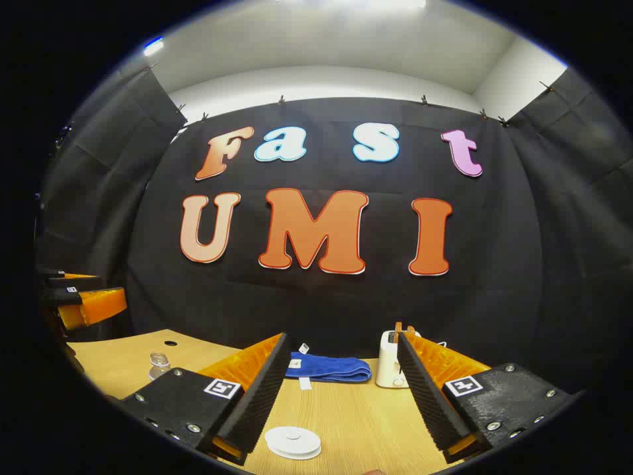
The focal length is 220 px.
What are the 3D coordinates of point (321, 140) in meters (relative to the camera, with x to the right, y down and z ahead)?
(0.011, -0.460, 0.803)

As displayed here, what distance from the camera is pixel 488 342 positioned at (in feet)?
1.621

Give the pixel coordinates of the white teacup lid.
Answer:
[292,442]

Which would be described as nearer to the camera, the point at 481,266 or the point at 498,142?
the point at 481,266

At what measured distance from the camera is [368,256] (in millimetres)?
674

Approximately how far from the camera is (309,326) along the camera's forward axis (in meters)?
0.682

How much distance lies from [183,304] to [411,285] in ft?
2.909

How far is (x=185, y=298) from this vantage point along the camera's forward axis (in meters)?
0.715

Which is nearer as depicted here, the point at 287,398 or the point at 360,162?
the point at 287,398

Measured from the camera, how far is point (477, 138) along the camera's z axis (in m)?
0.688

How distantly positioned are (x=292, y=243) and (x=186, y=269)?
464mm

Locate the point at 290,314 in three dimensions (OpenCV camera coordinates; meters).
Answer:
(-0.097, 0.306, 0.699)

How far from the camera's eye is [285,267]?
28.35 inches

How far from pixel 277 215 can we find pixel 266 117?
60.7cm

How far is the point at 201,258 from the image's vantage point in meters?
0.749

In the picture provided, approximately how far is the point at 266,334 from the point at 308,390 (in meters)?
0.321

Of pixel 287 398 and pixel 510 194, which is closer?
pixel 287 398

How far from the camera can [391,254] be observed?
66.0 cm
